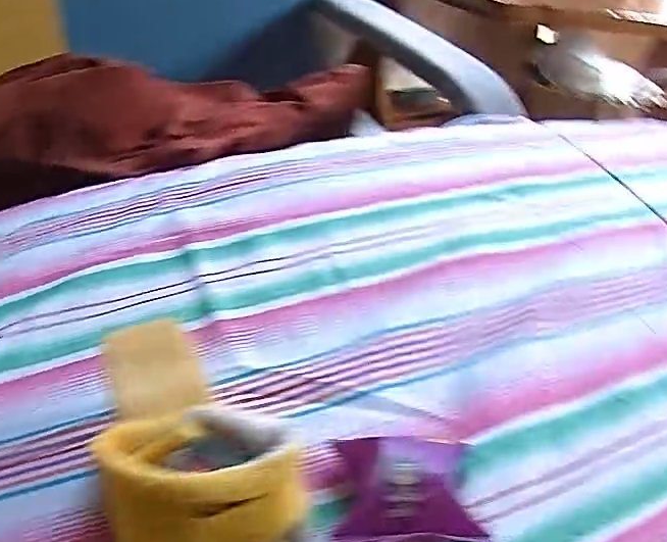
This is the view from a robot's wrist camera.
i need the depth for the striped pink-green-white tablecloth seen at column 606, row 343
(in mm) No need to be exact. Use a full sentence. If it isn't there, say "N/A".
The depth of the striped pink-green-white tablecloth seen at column 606, row 343 is 317mm.
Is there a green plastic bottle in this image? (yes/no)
no
